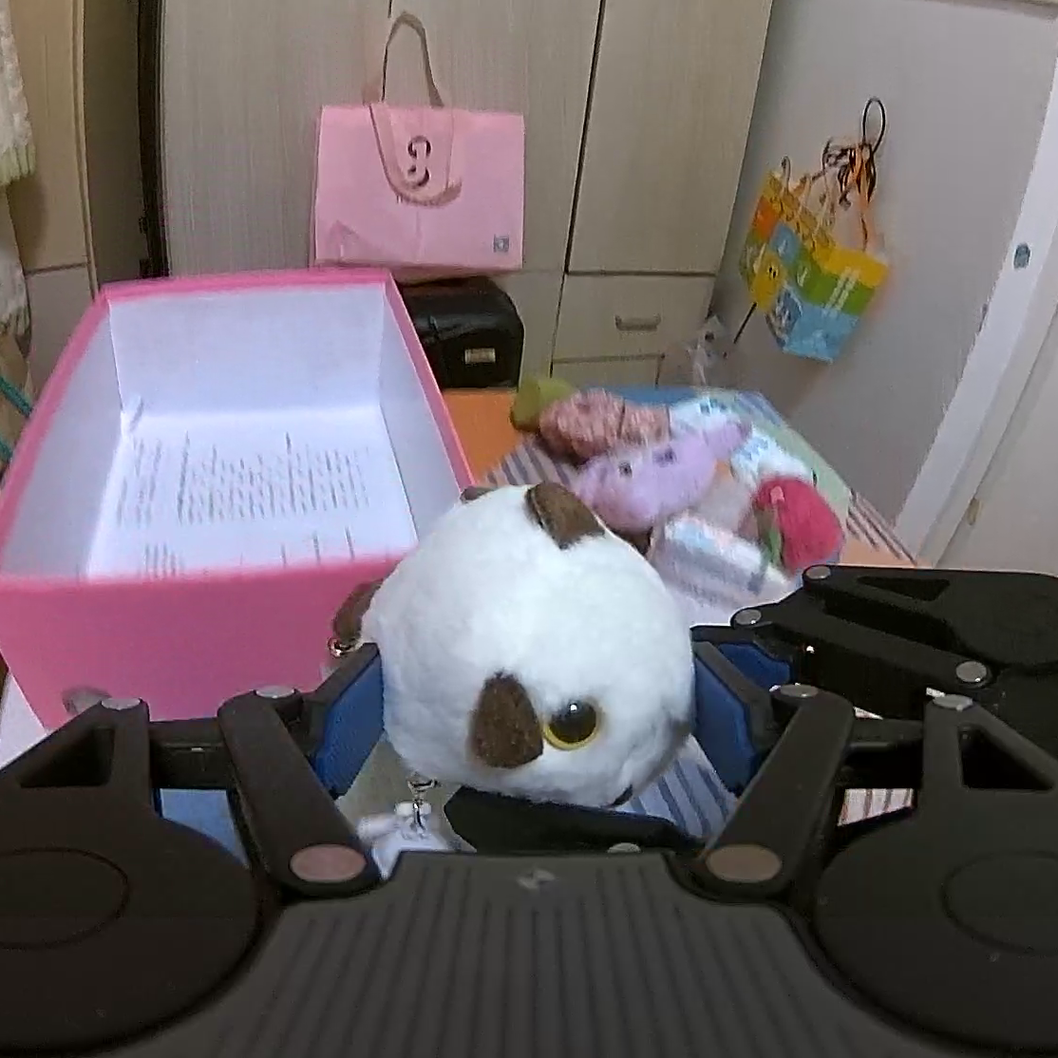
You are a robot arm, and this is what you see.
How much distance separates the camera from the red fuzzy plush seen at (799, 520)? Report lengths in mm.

Its depth is about 366 mm.

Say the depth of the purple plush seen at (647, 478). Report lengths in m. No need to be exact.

About 0.39 m.

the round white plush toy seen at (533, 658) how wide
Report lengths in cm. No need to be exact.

Somewhere near 7 cm.

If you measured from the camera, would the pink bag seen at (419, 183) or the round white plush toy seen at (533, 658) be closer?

The round white plush toy is closer.

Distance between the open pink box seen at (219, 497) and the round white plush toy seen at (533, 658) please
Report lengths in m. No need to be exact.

Close to 0.35 m.

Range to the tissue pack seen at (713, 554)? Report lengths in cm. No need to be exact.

It's roughly 39 cm from the lens.

